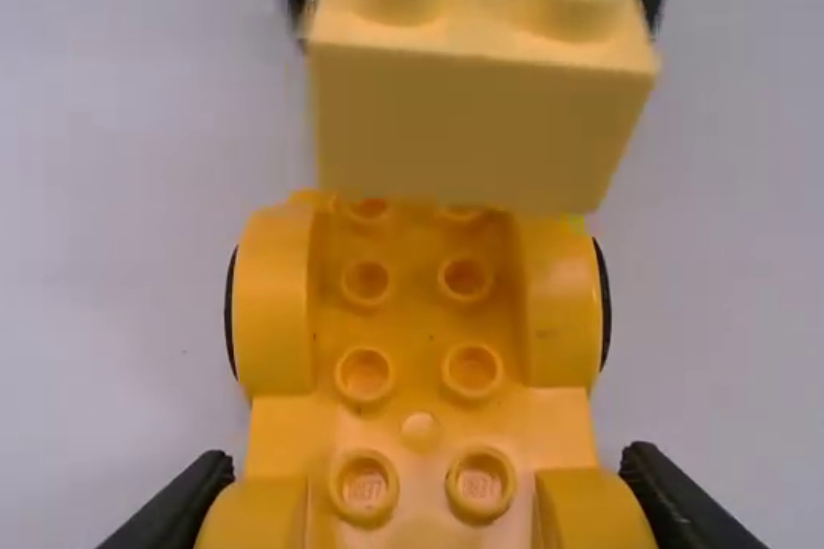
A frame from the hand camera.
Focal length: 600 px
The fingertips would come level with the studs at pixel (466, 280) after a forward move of 1.9 centimetres.
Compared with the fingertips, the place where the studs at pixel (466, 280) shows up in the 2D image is higher.
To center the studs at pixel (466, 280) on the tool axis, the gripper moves 0.6 centimetres right and 2.6 centimetres up.
